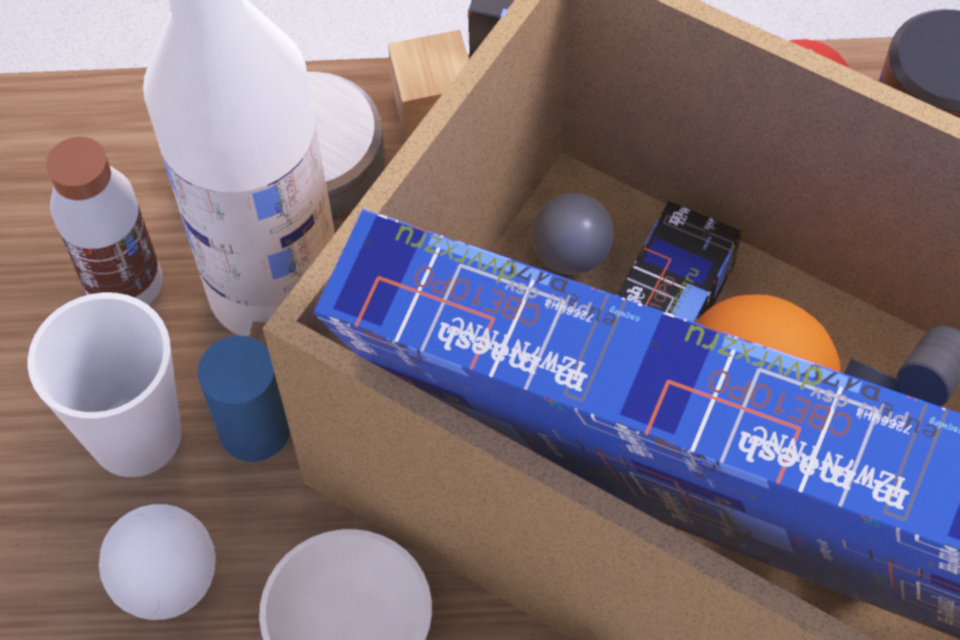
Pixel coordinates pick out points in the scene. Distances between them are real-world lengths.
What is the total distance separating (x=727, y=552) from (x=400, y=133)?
316 millimetres

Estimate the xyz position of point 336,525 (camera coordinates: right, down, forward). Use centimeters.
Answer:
(-7.4, 10.7, 88.5)

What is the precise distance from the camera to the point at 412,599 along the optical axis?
0.85 meters

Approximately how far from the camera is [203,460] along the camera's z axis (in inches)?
35.59

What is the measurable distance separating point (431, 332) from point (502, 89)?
21.5cm

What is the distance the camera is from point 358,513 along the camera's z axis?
0.89m

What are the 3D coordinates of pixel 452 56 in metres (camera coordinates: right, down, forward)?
(-0.016, -0.151, 0.977)

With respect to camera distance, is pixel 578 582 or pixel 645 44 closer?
pixel 578 582

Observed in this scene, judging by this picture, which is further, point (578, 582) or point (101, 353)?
point (101, 353)

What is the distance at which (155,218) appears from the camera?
0.98 meters

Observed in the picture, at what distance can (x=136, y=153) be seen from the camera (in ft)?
3.28

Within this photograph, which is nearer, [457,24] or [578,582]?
[578,582]

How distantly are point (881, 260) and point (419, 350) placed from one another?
1.092 ft

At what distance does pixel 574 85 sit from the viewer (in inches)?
36.63

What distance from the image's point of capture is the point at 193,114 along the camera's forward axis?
766mm

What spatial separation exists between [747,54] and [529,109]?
12.8 cm

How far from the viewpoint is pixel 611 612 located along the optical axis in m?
0.79
